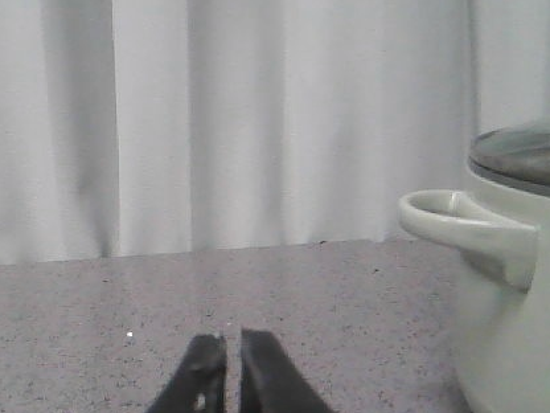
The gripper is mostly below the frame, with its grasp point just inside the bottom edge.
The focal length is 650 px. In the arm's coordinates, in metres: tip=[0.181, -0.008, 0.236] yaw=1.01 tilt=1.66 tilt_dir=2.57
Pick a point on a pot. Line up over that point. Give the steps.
Pot: pixel (546, 221)
Where the gripper would land: below the image
Offset right in the image ~ 0.122 m
Offset up in the image ~ 0.132 m
Image right, in the arm's axes = (cos(yaw), sin(yaw)) = (cos(1.01), sin(1.01)) = (0.532, 0.847)
Image up, in the arm's axes = (-sin(yaw), cos(yaw)) = (-0.847, 0.532)
Move = offset right * image right + offset up * image up = 0.122 * (0.532, 0.847) + 0.132 * (-0.847, 0.532) = (-0.047, 0.174) m
Goal = tip + move = (0.181, -0.008) + (-0.047, 0.174) = (0.134, 0.166) m
Distance to move = sqrt((-0.047)**2 + 0.174**2) = 0.180 m
Lined up already (within 0.02 m)? 0.180 >= 0.02, so no
